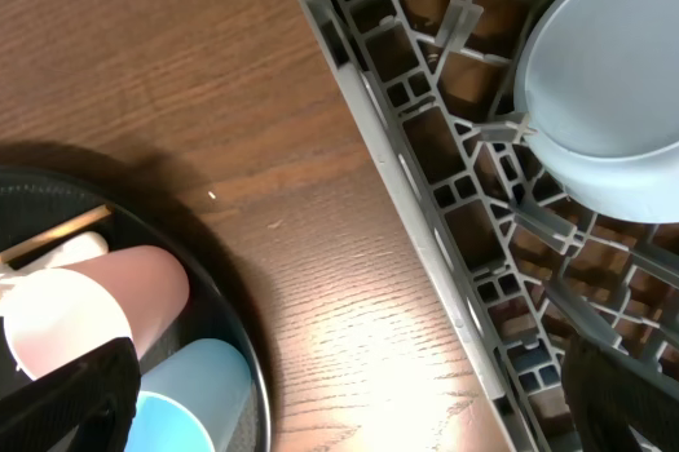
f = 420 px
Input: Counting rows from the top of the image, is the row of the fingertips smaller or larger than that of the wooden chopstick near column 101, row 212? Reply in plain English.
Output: The row number is larger for the fingertips.
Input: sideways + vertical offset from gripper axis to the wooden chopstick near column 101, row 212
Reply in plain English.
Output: Go 173 millimetres to the left and 46 millimetres down.
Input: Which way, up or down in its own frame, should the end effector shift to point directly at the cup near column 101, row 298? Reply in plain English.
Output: For pointing at the cup near column 101, row 298, the required vertical shift in gripper coordinates is down.
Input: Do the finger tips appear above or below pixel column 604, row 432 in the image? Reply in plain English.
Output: In the image, the finger tips are above pixel column 604, row 432.
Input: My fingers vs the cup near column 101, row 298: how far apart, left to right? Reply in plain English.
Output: Best guess: 130 millimetres to the left.
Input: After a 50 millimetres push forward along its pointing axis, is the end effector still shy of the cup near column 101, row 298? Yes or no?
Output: yes
